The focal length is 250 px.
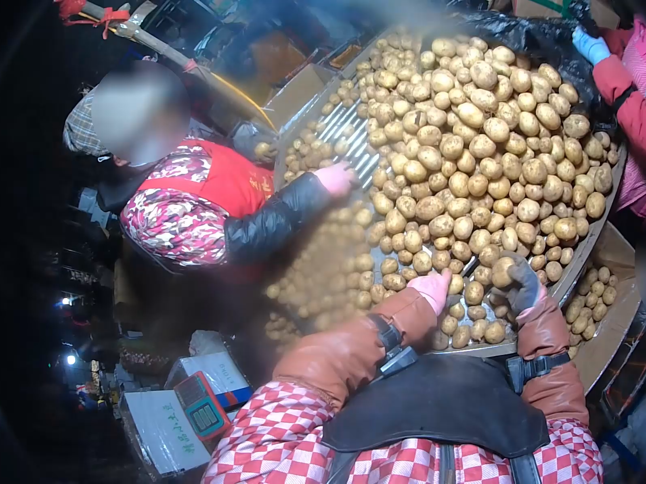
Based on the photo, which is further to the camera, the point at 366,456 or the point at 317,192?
the point at 317,192

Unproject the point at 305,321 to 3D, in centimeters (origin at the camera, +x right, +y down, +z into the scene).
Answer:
(-5.6, 25.0, 75.0)

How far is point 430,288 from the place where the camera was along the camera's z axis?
462mm

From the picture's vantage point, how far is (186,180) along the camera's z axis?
1.672 feet

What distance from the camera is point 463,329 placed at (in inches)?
18.90

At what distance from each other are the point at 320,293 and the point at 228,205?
14.16 inches

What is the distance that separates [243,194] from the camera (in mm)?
642

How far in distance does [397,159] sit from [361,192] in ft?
0.536

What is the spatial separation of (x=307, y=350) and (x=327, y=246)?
425 mm

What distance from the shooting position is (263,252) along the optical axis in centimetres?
58.8

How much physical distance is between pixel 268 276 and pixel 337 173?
42.5 centimetres

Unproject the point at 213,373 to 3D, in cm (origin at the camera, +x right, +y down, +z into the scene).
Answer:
(-50.5, 59.6, 93.6)

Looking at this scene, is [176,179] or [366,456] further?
[176,179]

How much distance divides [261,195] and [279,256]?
0.695 feet

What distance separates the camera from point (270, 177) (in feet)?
2.819

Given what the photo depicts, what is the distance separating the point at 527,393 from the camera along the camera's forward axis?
0.256 m

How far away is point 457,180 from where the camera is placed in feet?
1.642

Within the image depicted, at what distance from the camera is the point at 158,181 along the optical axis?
47.4 centimetres

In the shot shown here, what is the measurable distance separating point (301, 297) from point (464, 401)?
601mm

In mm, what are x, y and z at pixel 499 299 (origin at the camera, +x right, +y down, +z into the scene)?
(387, 129, 434)
